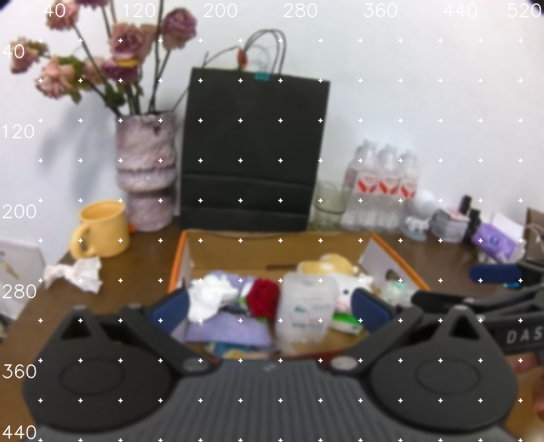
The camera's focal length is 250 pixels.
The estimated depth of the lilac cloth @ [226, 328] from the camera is 27.8 centimeters.
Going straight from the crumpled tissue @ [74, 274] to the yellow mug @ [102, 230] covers 9.3 centimeters.
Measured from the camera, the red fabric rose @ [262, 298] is 30.8 centimeters away.
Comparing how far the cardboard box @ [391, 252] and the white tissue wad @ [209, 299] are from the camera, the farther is the cardboard box.
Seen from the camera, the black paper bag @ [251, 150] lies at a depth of 44.5 centimeters.
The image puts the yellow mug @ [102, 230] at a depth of 36.9 centimeters.
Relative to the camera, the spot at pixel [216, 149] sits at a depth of 43.8 centimeters.
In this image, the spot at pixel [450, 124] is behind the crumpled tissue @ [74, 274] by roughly 23.2 centimeters.
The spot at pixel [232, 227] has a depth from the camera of 50.2 centimeters.
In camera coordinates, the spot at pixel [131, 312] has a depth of 8.3 centimeters.
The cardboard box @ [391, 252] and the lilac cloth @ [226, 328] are 28.7 centimeters apart.
